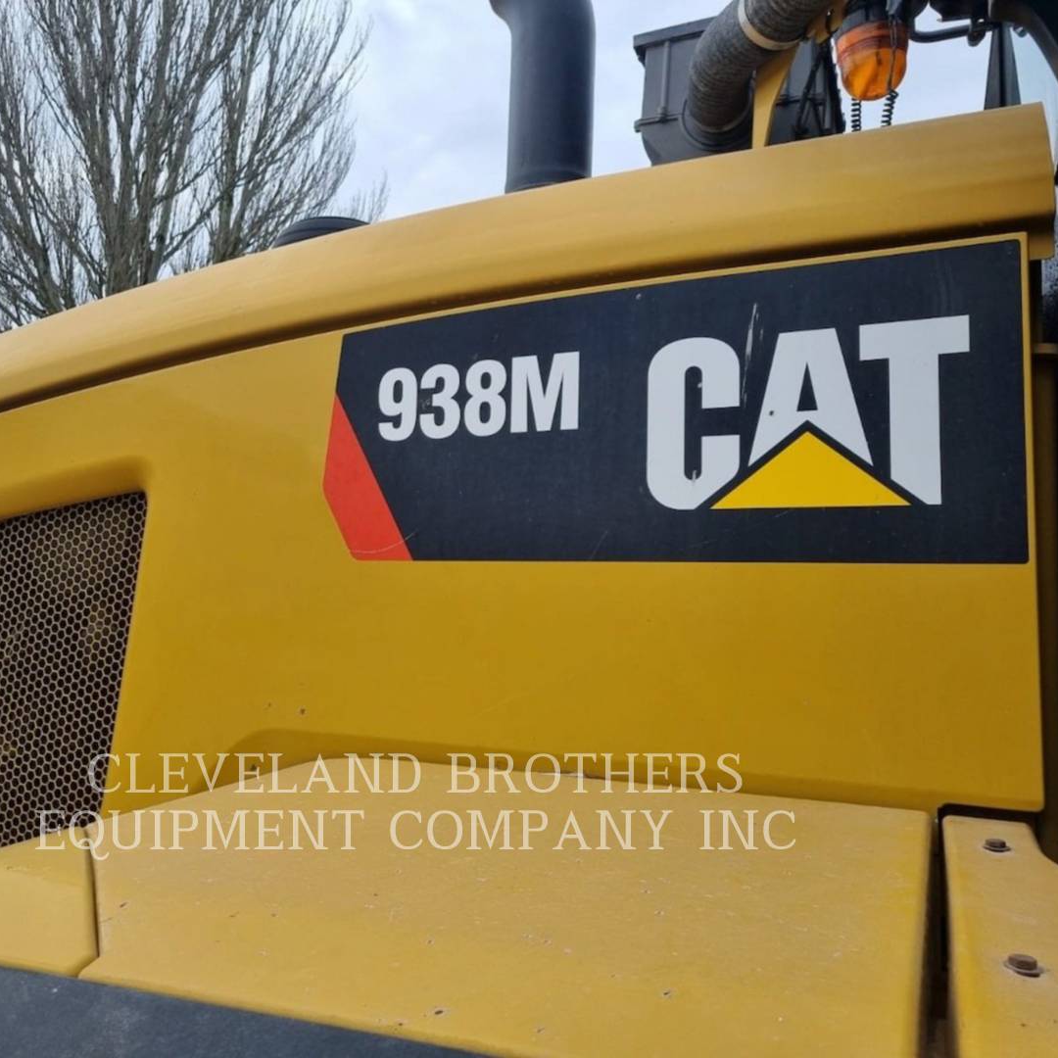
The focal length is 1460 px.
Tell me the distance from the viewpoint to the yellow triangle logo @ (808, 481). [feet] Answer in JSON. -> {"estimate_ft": 5.6}
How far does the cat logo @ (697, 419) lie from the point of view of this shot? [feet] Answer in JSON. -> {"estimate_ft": 5.9}
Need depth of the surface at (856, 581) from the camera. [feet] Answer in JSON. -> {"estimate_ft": 5.6}
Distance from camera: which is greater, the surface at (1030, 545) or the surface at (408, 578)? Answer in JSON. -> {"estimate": "surface at (408, 578)"}
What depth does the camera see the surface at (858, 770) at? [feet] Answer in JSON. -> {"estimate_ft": 5.5}
